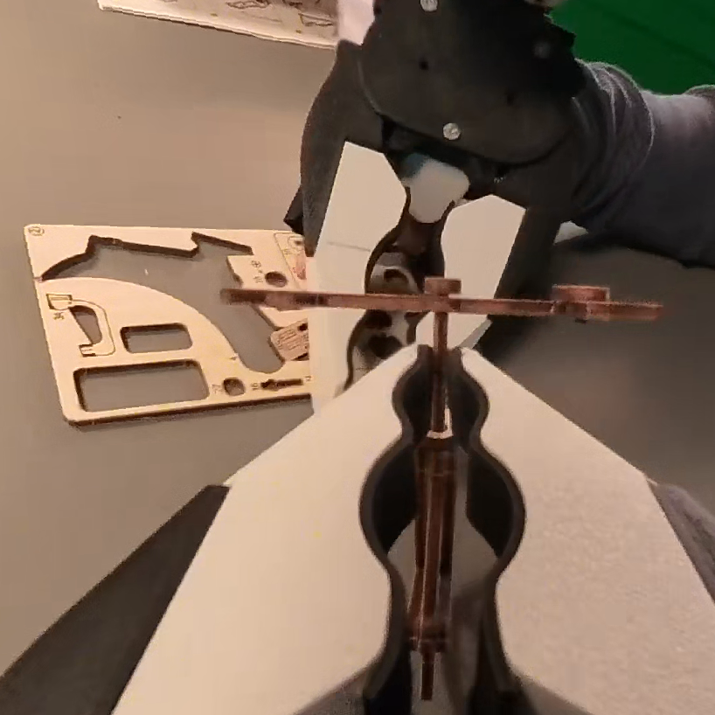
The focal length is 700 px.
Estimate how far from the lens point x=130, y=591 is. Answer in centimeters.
8.2 centimeters
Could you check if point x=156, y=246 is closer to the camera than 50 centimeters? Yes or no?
yes
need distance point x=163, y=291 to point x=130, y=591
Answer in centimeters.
21.4 centimeters
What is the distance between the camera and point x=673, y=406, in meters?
0.323 meters
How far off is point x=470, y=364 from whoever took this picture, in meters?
0.123 meters
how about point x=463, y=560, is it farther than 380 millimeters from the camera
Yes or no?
no
